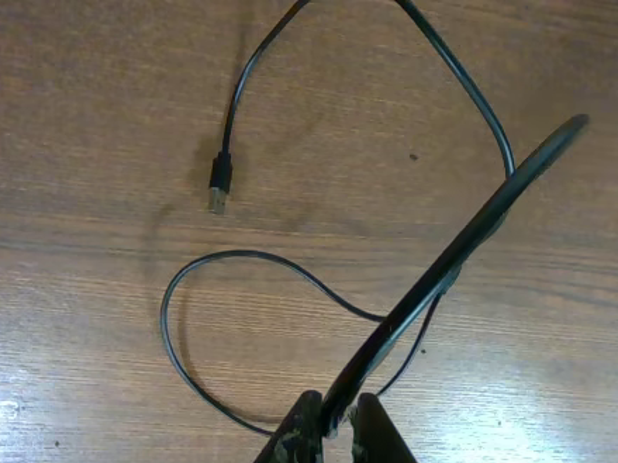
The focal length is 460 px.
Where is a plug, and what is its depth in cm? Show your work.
Location: (221, 175)
Edge pixels: (221, 152), (221, 213)
Size in the image = 213 - 152 = 61 px
Real size ~ 3.4 cm
Distance from the camera = focal length * real size / size in the image = 460 * 3.4 / 61 = 25.6 cm
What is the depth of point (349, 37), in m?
0.258
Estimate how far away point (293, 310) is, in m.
0.282
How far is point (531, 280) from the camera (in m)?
0.302
